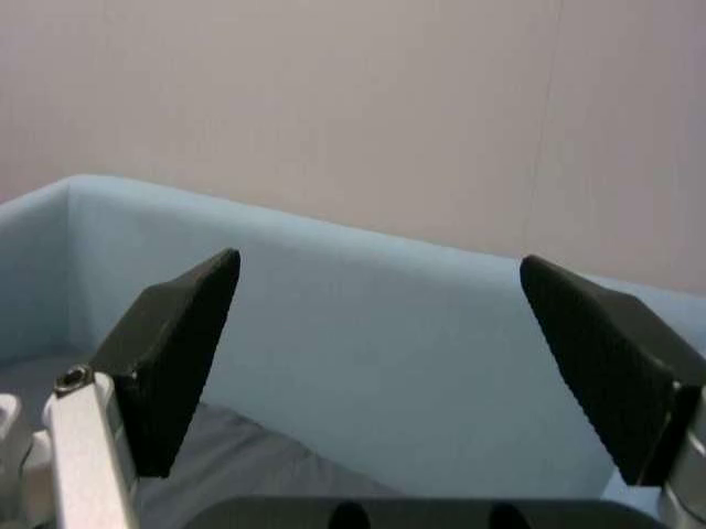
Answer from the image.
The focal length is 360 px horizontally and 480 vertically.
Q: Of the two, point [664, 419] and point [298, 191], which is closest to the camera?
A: Pretty sure it's point [664, 419].
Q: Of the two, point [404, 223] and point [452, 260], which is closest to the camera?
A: Pretty sure it's point [452, 260].
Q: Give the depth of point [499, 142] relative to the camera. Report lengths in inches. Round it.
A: 18 inches from the camera.
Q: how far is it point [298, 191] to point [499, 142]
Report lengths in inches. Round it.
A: About 11 inches, straight-line.
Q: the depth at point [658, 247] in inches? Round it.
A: I'd estimate 16 inches.
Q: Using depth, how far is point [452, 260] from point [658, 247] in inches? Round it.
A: Close to 10 inches.
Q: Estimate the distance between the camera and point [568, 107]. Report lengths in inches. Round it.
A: Roughly 16 inches from the viewpoint.
